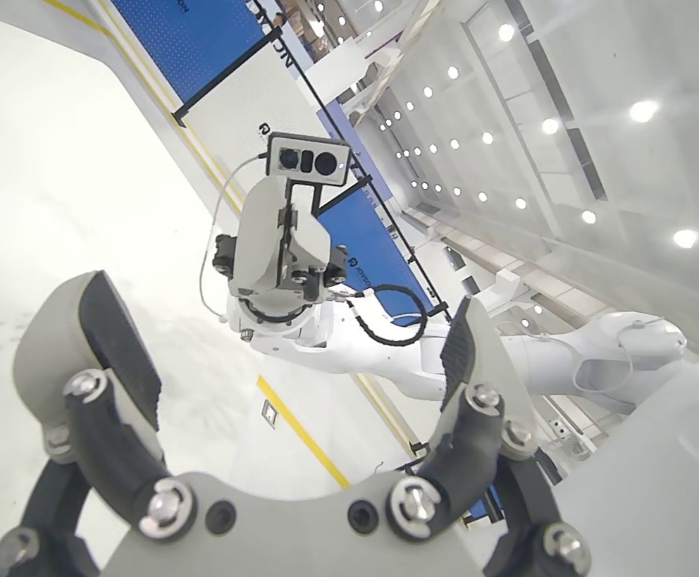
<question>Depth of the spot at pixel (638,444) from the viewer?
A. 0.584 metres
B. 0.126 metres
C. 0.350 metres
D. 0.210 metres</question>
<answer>C.</answer>
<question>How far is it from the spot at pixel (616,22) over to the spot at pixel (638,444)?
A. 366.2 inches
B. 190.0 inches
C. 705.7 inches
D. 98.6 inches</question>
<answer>B.</answer>
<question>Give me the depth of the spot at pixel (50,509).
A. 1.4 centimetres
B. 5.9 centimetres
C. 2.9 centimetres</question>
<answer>B.</answer>
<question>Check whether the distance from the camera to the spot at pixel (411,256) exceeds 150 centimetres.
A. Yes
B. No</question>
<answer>A.</answer>
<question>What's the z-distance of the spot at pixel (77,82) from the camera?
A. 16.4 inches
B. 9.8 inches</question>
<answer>A.</answer>
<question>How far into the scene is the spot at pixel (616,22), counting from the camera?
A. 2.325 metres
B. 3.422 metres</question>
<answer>B.</answer>
